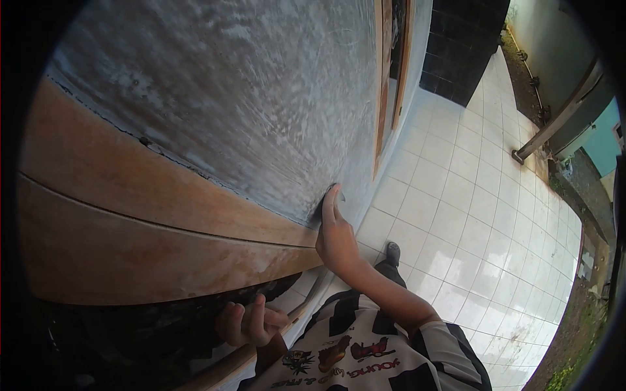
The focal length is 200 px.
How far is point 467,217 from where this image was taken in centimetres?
140.5

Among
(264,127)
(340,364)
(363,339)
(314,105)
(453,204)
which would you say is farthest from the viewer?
(453,204)

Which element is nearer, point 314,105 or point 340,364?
point 314,105

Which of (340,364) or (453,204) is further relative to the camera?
(453,204)

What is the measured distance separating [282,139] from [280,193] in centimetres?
7.0

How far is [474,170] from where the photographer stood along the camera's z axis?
151.7cm

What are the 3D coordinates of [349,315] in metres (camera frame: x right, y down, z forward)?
(0.061, 0.275, 0.419)

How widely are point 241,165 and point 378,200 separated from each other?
153.8 centimetres

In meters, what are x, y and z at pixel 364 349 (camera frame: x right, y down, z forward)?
(0.075, 0.278, 0.289)

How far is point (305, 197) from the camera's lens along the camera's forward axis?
0.310 m

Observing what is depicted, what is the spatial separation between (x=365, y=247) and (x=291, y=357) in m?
1.293

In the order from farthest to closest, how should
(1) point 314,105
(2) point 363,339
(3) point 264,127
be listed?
1. (2) point 363,339
2. (1) point 314,105
3. (3) point 264,127

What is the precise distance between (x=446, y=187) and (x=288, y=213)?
1659mm

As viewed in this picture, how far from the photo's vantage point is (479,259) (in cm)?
128.1

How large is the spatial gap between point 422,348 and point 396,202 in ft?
4.632

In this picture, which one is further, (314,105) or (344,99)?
(344,99)

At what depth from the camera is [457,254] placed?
1347mm

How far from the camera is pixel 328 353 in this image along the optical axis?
11.83 inches

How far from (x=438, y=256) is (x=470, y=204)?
1.851 feet

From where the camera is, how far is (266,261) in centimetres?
28.0

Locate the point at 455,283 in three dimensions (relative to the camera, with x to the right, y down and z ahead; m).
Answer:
(1.079, 0.683, 1.275)

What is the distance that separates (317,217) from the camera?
407 millimetres

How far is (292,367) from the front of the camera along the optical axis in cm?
27.8
